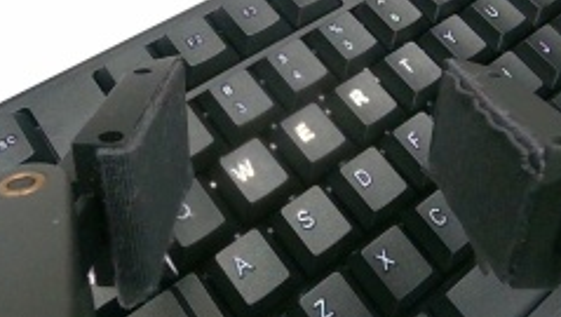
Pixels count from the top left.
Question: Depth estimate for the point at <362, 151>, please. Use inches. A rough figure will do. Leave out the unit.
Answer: 5

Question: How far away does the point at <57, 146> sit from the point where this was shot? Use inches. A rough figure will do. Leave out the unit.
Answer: 5

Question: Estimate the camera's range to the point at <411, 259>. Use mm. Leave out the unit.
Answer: 123

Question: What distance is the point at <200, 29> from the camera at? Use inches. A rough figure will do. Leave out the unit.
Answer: 6

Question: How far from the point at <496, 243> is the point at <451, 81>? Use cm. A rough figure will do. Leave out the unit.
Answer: 3

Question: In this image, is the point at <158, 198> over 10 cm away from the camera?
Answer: No

